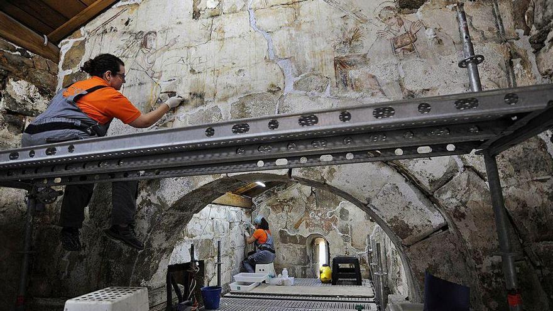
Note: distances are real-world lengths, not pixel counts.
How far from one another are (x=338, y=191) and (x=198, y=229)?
11.1ft

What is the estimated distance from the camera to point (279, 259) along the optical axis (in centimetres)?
700

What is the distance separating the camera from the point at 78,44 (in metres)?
2.53

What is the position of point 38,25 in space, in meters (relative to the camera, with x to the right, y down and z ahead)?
(-1.84, -1.01, 2.41)

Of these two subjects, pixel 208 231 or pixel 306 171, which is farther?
pixel 208 231

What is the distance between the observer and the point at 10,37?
2229mm

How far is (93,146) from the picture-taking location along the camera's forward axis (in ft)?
3.97

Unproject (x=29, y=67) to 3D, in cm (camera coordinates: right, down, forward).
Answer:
(-183, -65, 231)

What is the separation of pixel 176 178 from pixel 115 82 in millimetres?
683

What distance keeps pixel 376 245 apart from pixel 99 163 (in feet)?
10.8

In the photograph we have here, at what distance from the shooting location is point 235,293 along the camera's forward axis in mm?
3598

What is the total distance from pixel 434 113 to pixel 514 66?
3.68 feet

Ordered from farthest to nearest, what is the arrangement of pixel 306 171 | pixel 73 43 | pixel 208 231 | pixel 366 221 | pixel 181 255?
pixel 366 221, pixel 208 231, pixel 181 255, pixel 73 43, pixel 306 171

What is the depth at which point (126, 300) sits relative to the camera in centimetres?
146

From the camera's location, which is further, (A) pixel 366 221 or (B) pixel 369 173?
(A) pixel 366 221

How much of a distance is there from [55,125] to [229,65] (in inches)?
42.1

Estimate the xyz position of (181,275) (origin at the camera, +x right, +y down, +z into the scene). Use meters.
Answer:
(-0.73, 0.93, 2.40)

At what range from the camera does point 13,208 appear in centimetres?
211

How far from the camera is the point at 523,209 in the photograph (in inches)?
55.7

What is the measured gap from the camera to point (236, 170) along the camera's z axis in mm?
1285

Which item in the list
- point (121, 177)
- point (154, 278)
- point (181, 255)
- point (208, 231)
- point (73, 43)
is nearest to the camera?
point (121, 177)

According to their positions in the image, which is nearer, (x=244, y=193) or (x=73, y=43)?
(x=73, y=43)

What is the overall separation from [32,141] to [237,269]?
527 cm
